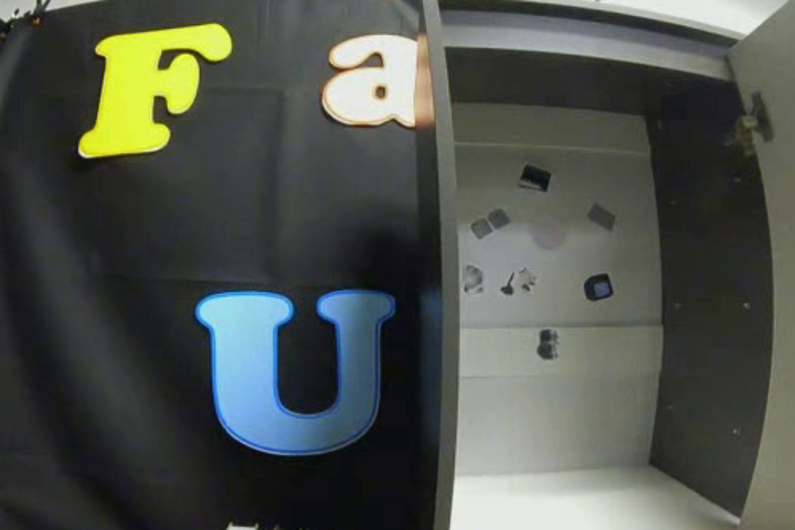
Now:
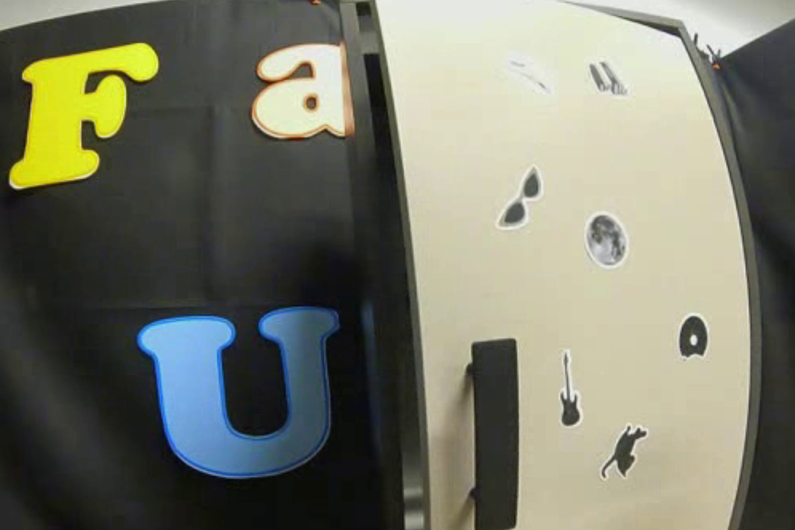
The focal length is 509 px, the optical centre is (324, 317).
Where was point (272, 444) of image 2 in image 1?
[319, 423]
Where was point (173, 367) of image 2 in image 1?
[228, 341]
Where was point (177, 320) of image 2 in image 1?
[236, 294]
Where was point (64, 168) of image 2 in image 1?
[134, 140]
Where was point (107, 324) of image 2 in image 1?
[166, 295]
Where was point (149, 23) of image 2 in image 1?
[222, 5]
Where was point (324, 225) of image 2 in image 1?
[388, 212]
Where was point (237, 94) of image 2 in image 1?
[307, 80]
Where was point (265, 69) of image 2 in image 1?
[337, 56]
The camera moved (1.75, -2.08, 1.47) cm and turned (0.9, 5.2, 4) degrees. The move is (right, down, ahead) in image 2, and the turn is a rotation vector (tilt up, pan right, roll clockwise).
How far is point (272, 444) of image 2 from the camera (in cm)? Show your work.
Same point in image 1: (319, 423)
Lens distortion: too large to triangulate
Depth by eye ~ 79.8 cm
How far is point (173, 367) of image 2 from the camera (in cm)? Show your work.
Same point in image 1: (228, 341)
Lens distortion: too large to triangulate
Depth by eye ~ 78.0 cm
